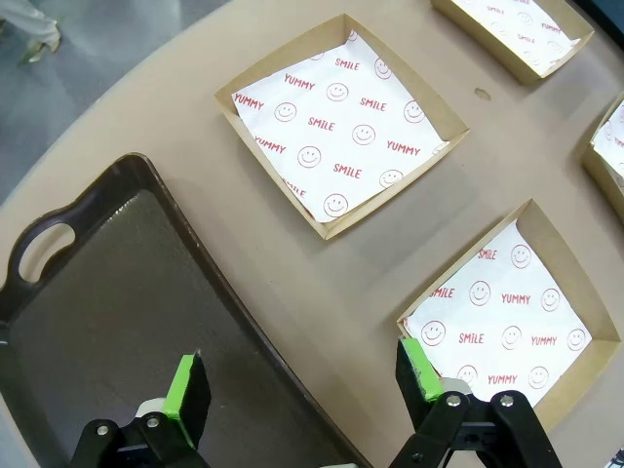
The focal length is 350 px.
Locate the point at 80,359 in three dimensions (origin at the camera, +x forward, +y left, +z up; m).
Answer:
(0.259, 0.201, -0.106)

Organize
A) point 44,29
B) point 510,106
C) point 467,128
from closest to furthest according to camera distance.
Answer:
point 467,128, point 510,106, point 44,29

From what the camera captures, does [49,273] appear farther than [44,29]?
No

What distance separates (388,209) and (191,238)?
148 millimetres

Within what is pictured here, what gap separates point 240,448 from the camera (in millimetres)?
234

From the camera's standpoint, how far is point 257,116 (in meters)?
0.273

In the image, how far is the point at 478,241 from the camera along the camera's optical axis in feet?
0.785

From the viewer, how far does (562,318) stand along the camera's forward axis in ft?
0.749

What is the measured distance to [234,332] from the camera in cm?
24.8

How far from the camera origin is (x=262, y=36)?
0.957 ft

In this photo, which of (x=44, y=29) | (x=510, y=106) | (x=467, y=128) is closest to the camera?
(x=467, y=128)

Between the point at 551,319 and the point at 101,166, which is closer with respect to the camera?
the point at 551,319

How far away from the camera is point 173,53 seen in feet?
0.990

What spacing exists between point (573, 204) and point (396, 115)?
17.3cm

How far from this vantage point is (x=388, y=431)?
0.231m

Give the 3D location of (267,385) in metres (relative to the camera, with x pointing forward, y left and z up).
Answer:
(0.240, 0.028, -0.104)

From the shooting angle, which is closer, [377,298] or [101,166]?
[377,298]

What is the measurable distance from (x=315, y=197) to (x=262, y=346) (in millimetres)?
115

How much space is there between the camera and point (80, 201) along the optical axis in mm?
257

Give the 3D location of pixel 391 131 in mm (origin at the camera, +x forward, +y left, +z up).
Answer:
(259, -66, 85)

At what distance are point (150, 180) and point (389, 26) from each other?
0.829 ft

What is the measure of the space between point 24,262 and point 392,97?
37.6 cm

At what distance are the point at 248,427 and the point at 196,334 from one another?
3.16 inches
